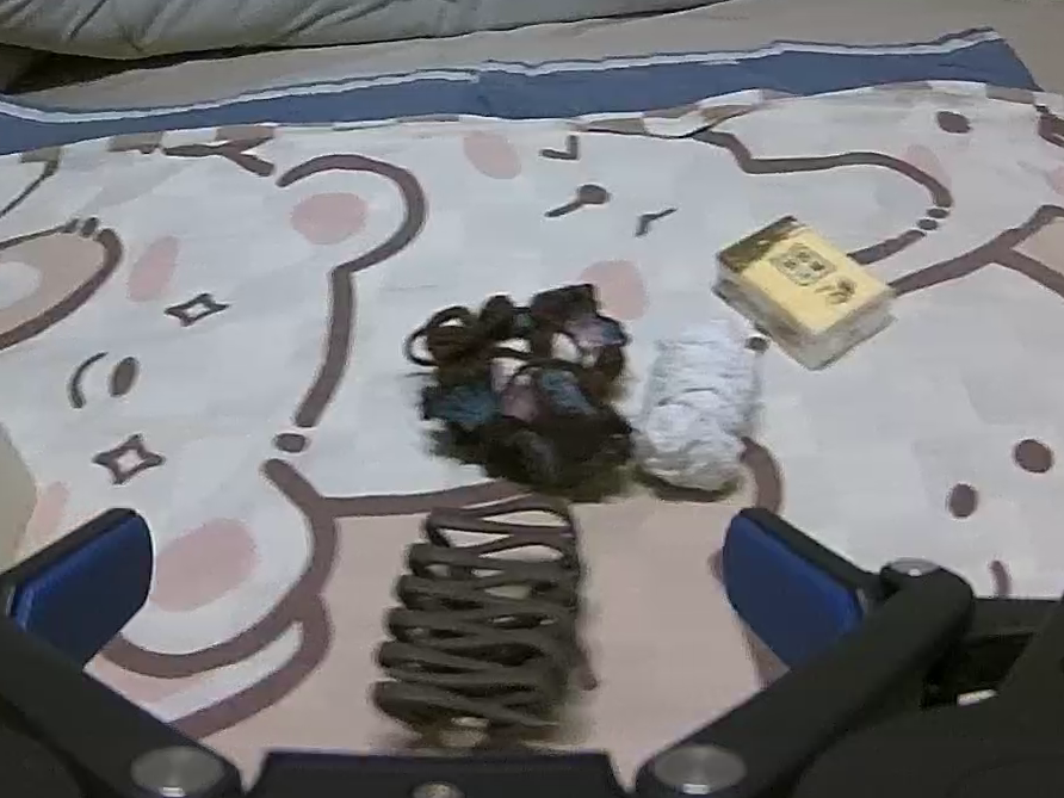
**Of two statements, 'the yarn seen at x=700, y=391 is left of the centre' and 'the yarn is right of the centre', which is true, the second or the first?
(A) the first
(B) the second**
B

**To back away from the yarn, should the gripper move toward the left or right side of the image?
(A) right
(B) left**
B

